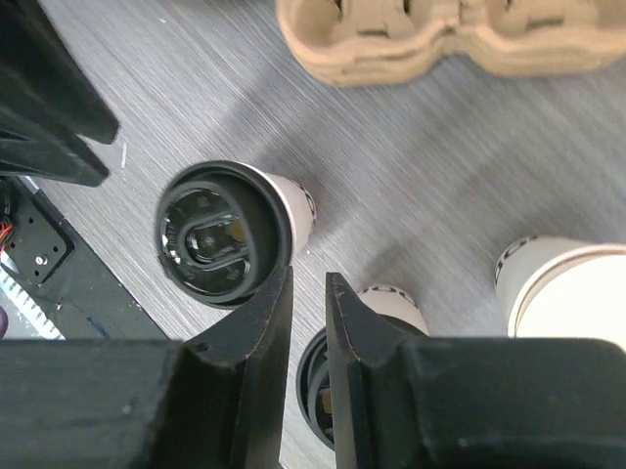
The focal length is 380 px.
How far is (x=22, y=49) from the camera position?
150mm

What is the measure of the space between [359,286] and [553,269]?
0.167 m

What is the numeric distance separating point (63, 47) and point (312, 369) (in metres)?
0.194

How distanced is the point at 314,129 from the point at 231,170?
0.122 metres

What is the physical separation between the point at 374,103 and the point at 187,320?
267 millimetres

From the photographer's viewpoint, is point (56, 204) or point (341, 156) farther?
point (56, 204)

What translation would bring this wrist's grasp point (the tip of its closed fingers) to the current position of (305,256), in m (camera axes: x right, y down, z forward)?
(-0.005, 0.002, 0.186)

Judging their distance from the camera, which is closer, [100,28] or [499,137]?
[499,137]

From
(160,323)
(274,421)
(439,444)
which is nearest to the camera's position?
(439,444)

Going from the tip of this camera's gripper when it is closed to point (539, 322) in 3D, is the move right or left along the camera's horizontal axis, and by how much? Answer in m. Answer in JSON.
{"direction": "right", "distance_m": 0.108}

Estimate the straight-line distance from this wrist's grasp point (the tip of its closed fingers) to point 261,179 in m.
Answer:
0.084

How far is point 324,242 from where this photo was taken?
1.080 ft

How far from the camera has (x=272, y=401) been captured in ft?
0.255

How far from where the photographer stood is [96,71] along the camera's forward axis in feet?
1.168

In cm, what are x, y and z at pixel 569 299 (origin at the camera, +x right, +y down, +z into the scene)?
(11.6, 3.0, 17.2)

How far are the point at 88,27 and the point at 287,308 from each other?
378mm

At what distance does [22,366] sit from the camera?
33 mm

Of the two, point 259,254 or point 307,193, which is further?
point 307,193

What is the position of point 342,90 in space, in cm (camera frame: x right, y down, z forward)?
(2.3, -11.5, 30.4)

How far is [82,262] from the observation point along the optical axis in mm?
397

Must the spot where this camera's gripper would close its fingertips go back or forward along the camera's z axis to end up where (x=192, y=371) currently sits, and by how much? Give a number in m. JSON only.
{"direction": "back", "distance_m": 0.111}

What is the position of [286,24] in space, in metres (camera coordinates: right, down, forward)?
(-0.017, -0.127, 0.231)

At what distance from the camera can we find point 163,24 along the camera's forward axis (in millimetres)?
332

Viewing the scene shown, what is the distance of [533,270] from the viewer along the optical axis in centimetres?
19.6

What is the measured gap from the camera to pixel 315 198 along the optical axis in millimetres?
325

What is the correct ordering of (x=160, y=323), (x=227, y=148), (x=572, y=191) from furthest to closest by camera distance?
(x=160, y=323)
(x=227, y=148)
(x=572, y=191)

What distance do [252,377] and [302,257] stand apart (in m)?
0.282
